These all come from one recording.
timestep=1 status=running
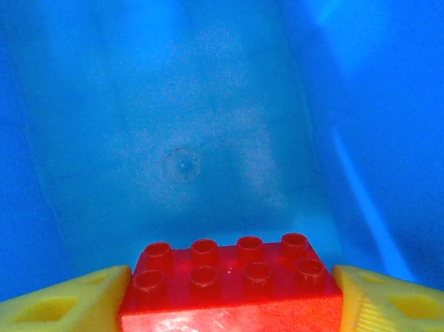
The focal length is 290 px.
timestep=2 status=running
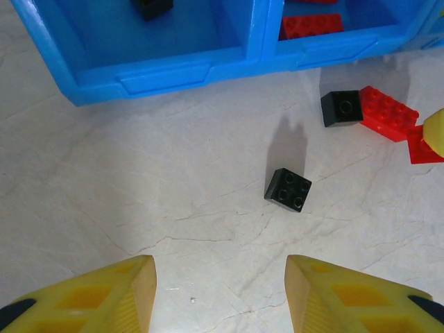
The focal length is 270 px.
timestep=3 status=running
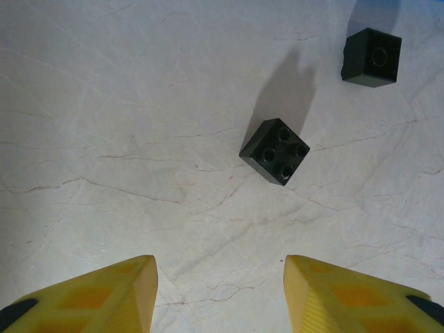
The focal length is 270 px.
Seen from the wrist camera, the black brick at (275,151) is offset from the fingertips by 35 mm right.
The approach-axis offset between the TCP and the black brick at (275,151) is 90 mm.
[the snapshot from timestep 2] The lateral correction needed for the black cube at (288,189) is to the right.
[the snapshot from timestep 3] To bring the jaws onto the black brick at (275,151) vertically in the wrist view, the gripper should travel 7 mm up.
